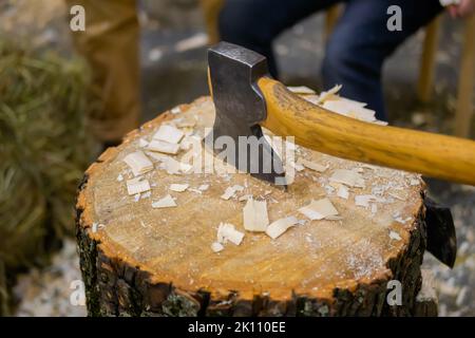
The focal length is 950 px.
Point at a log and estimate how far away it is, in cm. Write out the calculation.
Position in the image: (257, 265)
Opposite edges: (79, 230), (424, 246)
Apparent size = sqrt((424 - 79)^2 + (246 - 230)^2) = 345 px
Real size: about 37.1 cm
Distance = focal length * real size / apparent size = 950 * 37.1 / 345 = 102.2 cm
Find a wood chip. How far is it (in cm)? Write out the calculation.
Position in the image: (350, 110)
Opposite edges: (324, 102), (375, 117)
Apparent size = sqrt((375 - 324)^2 + (117 - 102)^2) = 53 px
Real size: about 6.5 cm
Distance = focal length * real size / apparent size = 950 * 6.5 / 53 = 116.5 cm
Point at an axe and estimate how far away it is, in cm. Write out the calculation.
Position in the image: (325, 135)
Opposite edges: (209, 85), (473, 184)
Apparent size = sqrt((473 - 209)^2 + (184 - 85)^2) = 282 px
Real size: about 30.8 cm
Distance = focal length * real size / apparent size = 950 * 30.8 / 282 = 103.8 cm
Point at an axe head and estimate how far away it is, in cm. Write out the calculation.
Position in the image: (241, 112)
Opposite edges: (225, 42), (255, 176)
Apparent size = sqrt((255 - 225)^2 + (176 - 42)^2) = 137 px
Real size: about 15.5 cm
Distance = focal length * real size / apparent size = 950 * 15.5 / 137 = 107.5 cm
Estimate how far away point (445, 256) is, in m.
1.162
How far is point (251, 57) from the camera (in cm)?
104.5
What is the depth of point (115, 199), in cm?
107.1
